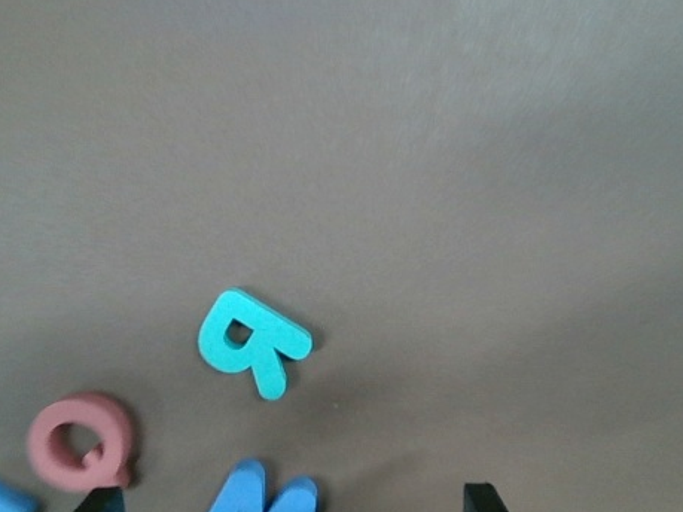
### Which half, bottom or top, does the red round uppercase letter at 103,466 occupy after the frame is given a three-quarter turn anticlockwise? Format: JSON
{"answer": "top"}

### In a left-right flipped copy of this picture, which side would the red round uppercase letter at 103,466 be on relative to the blue m-like letter at 238,503, left or right? Format: JSON
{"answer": "right"}

### If the blue m-like letter at 238,503 were dragged vertically to the bottom of the photo, would the bottom-left quarter contain it? Format: JSON
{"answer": "yes"}

